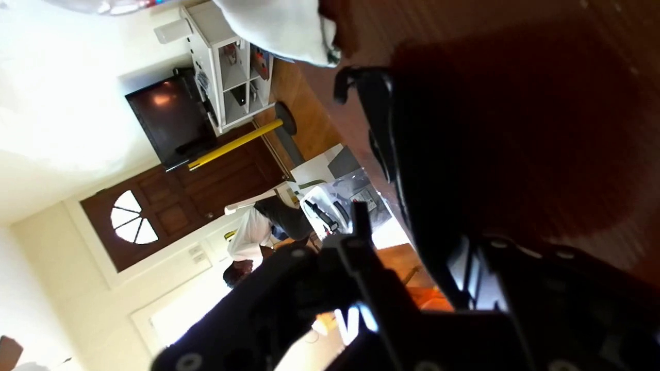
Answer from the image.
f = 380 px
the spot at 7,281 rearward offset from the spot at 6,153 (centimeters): 79
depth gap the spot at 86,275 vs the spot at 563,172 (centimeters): 427
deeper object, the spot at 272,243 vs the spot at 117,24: spot at 272,243
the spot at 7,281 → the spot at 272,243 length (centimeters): 266
